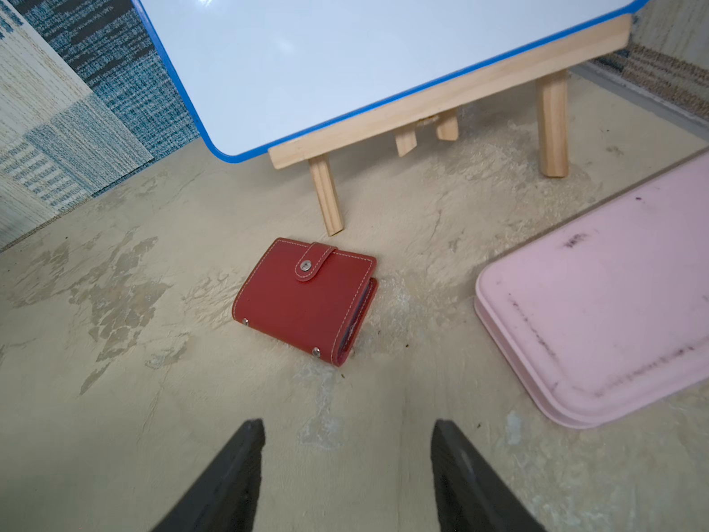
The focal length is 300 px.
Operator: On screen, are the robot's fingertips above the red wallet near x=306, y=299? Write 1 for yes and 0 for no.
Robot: 0.
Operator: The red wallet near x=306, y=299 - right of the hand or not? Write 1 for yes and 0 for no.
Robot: 0
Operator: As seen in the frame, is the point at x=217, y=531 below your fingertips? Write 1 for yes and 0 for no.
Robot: 1.
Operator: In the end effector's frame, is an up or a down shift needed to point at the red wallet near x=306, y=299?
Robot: The gripper should go down.
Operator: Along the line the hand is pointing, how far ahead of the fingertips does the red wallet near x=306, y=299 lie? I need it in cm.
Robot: Around 13.5 cm forward.
